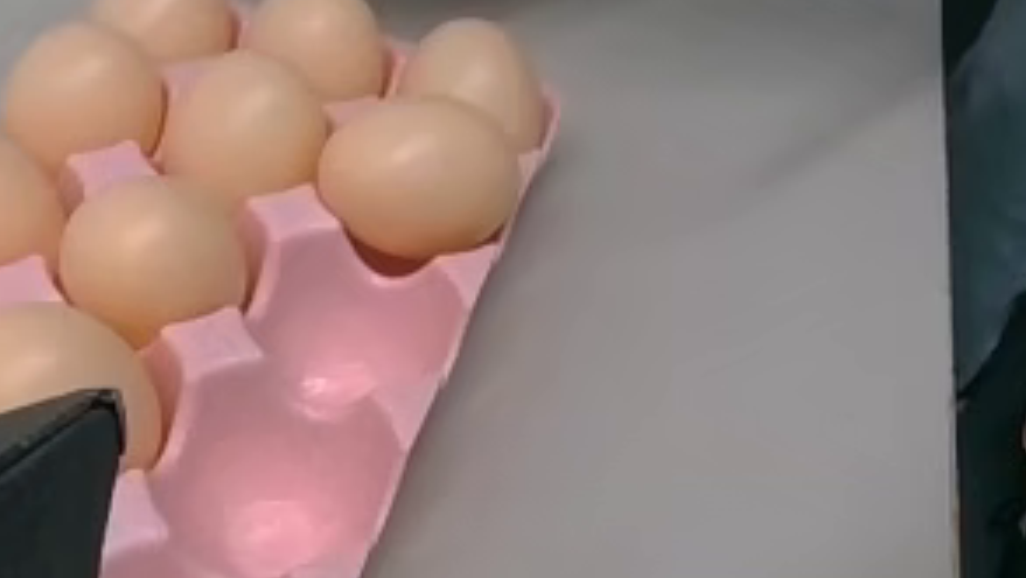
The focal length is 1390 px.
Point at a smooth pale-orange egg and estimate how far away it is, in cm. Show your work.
Location: (421, 180)
Edges: (320, 180), (516, 180)
Span in pixels = 516 - 320 = 196 px
True span: about 4.6 cm
Distance from the camera = focal length * true span / span in pixels = 1390 * 4.6 / 196 = 32.6 cm
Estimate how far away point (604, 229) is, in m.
0.37
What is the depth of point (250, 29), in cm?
35.6
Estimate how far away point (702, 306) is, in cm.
34.9
